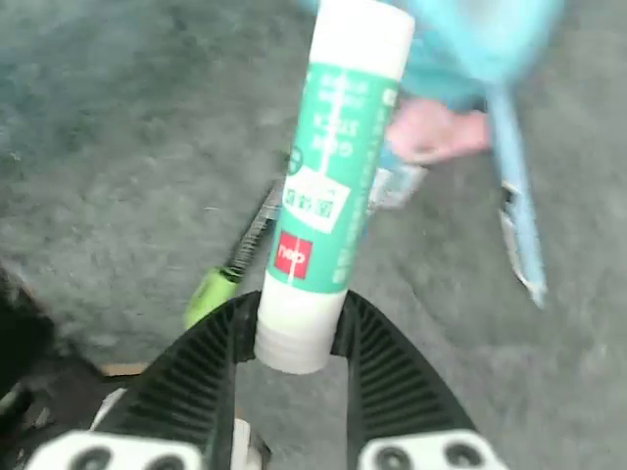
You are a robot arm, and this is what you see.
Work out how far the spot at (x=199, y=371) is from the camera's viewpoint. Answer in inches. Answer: 3.7 inches
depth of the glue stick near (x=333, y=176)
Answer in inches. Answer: 4.1 inches
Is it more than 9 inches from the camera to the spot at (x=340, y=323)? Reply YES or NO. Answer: NO
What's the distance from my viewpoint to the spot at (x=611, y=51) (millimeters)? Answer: 223 millimeters
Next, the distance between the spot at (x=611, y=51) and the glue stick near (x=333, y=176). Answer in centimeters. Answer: 20.3 centimeters
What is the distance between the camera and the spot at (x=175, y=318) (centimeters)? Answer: 24.9 centimeters
